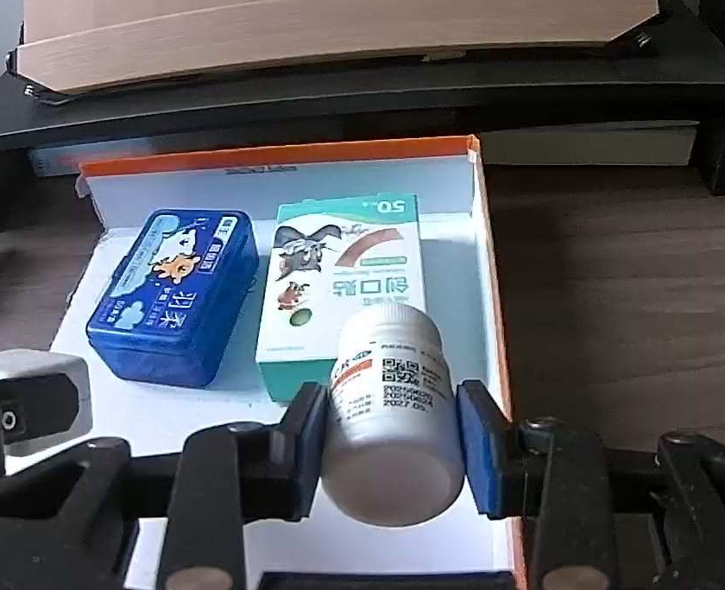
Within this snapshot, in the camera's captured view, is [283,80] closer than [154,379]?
No

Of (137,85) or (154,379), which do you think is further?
(137,85)

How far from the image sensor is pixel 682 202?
1.104ft

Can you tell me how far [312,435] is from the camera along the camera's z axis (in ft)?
0.382

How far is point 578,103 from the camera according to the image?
32.6cm

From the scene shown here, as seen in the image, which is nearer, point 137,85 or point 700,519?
point 700,519

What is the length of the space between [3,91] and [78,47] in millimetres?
96

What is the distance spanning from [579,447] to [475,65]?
270mm

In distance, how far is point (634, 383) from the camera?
0.264 m

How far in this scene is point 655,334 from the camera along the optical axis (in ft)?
0.915

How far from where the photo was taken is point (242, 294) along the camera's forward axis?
313 mm

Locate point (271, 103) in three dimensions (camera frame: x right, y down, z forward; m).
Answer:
(-0.047, -0.097, 0.316)

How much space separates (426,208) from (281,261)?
0.299 feet

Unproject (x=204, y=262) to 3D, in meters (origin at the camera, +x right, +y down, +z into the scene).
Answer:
(-0.074, -0.015, 0.297)

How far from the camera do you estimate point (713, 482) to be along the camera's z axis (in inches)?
3.15

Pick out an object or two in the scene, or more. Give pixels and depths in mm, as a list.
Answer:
- pill bottle [393,415]: 125 mm

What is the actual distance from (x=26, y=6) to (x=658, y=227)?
16.13 inches

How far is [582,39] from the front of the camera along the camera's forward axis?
11.95 inches
